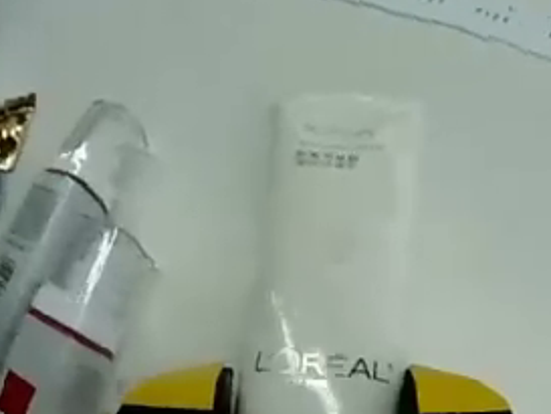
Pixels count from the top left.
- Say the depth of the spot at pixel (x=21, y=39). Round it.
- 31 centimeters.
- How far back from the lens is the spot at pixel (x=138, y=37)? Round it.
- 26 centimeters.
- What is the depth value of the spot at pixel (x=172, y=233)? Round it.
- 17 centimeters.
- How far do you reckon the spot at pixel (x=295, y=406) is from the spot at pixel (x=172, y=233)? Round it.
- 9 centimeters.
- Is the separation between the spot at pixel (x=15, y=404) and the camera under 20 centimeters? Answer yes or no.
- Yes.
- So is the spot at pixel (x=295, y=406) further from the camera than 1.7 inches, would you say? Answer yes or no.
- Yes.
